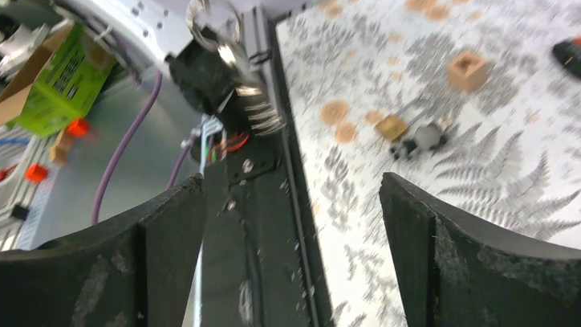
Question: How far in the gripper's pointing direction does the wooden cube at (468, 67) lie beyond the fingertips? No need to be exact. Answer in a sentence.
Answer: Along the gripper's pointing direction, the wooden cube at (468, 67) lies ahead of the fingertips by 21 cm.

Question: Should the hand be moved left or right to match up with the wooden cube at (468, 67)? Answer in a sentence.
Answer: Relative to the gripper, the wooden cube at (468, 67) is on the right.

